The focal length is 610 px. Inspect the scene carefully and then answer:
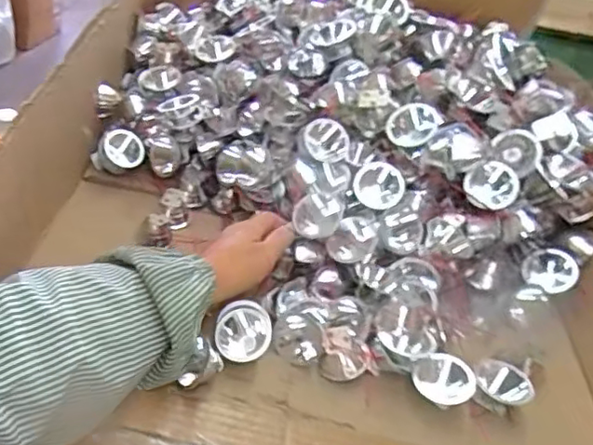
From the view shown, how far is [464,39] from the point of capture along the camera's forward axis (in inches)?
28.26

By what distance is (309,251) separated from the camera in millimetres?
578

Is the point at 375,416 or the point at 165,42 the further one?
the point at 165,42

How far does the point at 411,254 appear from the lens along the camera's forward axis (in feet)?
1.849

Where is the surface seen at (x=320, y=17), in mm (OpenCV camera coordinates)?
(17, -216, 709)

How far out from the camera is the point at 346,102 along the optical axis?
0.633 metres

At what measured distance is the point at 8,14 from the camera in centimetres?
226.0

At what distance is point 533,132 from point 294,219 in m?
0.232

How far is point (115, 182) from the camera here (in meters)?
0.654

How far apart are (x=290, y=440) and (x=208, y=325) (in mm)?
117

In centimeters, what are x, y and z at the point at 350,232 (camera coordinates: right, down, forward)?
(4.4, 1.2, 57.7)

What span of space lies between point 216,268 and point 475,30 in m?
0.449

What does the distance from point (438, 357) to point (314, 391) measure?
0.101 m

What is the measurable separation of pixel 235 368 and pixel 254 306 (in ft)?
0.179

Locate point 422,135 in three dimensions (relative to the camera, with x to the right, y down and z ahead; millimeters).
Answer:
(110, -78, 633)

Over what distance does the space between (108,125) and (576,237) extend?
489mm

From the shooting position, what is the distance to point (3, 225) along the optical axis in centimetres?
82.4

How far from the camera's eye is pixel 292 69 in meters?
0.680

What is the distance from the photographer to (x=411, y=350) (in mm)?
507
